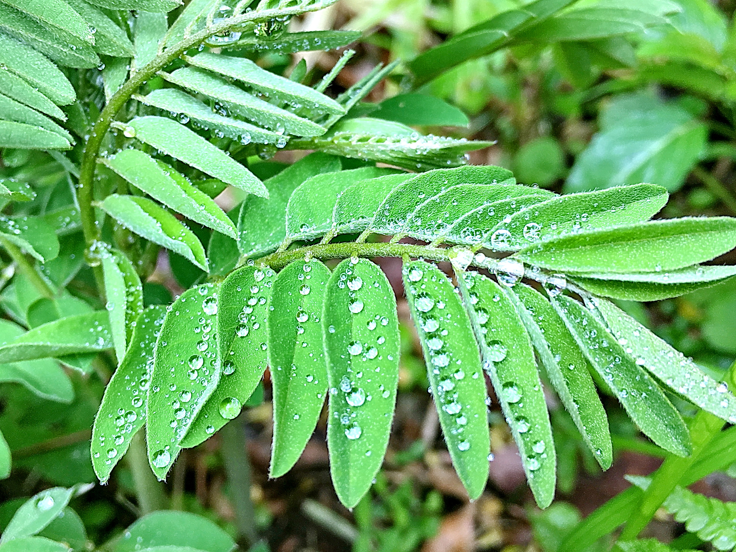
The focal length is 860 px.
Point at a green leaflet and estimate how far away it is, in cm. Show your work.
Position in the image: (360, 373)
Edge pixels: (354, 505), (362, 260)
Apparent span = sqrt((362 - 354)^2 + (505 - 260)^2) = 245 px
True span ≈ 3.1 cm
Depth = focal length * true span / apparent span = 860 * 3.1 / 245 = 10.9 cm
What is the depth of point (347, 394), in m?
0.108
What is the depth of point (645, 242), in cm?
10.6
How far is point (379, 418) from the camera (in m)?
0.107
